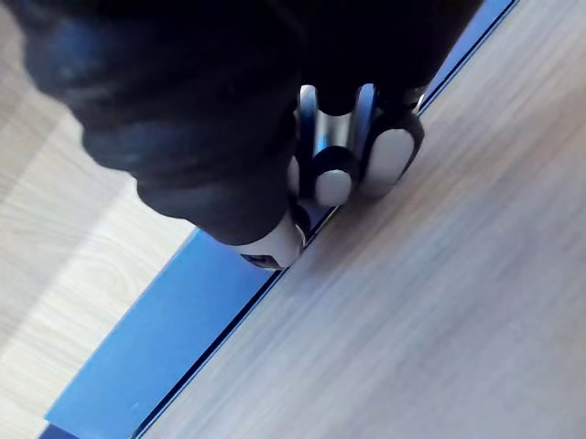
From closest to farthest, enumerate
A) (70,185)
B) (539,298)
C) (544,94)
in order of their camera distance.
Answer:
(539,298)
(544,94)
(70,185)

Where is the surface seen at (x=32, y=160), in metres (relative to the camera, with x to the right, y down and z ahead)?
(-0.255, -0.071, 0.278)

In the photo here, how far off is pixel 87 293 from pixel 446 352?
0.378 meters

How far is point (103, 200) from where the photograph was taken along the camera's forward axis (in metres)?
0.304

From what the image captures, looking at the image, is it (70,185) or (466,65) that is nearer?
(466,65)

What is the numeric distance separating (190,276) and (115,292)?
261 mm

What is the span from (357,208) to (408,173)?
0.024 metres

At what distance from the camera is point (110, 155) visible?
5.9 cm

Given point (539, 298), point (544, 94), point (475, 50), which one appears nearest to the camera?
point (539, 298)

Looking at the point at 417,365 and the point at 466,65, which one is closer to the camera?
the point at 417,365

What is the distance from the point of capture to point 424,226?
0.293ft

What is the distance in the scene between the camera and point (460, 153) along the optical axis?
0.319ft

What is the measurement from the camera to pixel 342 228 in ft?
0.393

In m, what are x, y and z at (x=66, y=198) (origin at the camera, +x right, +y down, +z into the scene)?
(-0.233, -0.034, 0.295)

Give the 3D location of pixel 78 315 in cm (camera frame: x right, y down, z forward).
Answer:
(-24.6, 10.1, 32.9)

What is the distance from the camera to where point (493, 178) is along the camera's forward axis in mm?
81

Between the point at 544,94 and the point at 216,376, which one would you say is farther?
the point at 216,376

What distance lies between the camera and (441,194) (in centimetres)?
9.2

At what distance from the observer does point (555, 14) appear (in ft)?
0.264

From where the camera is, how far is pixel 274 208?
0.082 m

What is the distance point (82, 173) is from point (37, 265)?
119 mm

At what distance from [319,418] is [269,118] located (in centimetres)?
8.2

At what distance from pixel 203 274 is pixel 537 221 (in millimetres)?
119
